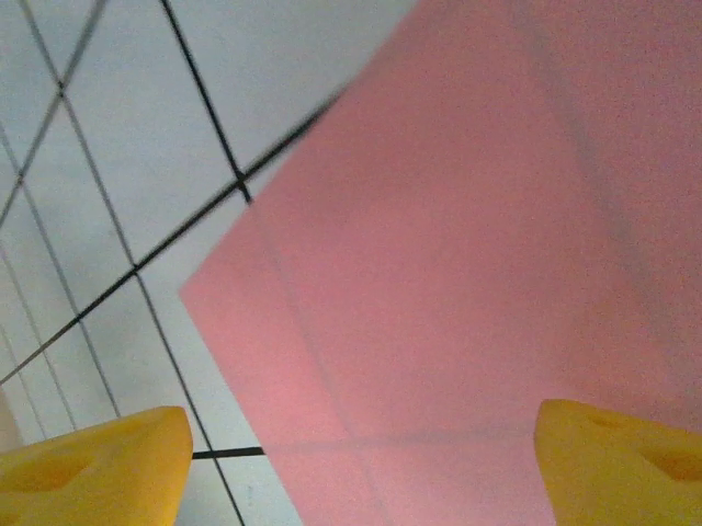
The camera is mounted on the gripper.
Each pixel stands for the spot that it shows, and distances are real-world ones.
What is the distance between point column 612, row 273 and point column 491, row 58, measured point to point? Answer in a sentence. Answer: The segment joining point column 612, row 273 and point column 491, row 58 has a length of 5 cm.
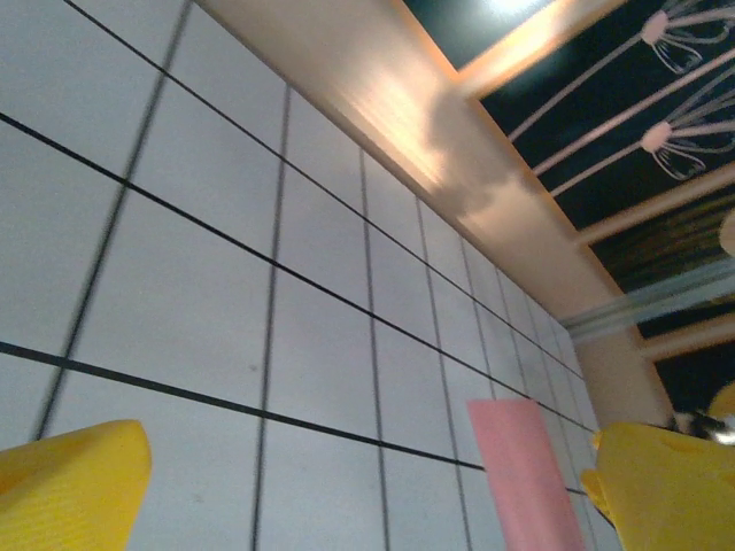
What is the distance between point column 660, row 217 and point column 298, row 480, measured point to point? Answer in a sentence. Answer: The segment joining point column 660, row 217 and point column 298, row 480 has a length of 66 cm.
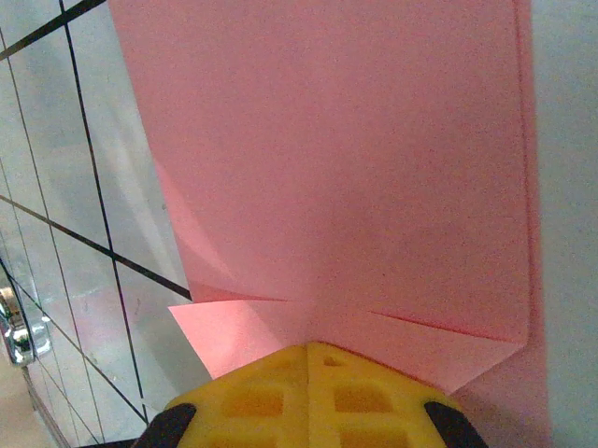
What is the distance between point column 329, row 32 and point column 257, row 131, measured point to point? Answer in a sentence. Answer: The segment joining point column 329, row 32 and point column 257, row 131 has a length of 3 cm.
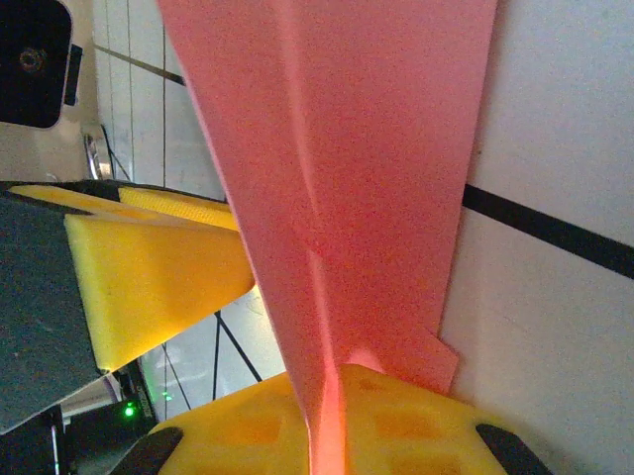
What is the distance between point column 160, row 404 and point column 281, row 263, measured point to point? Answer in a sentence. Answer: The segment joining point column 160, row 404 and point column 281, row 263 has a length of 33 cm.
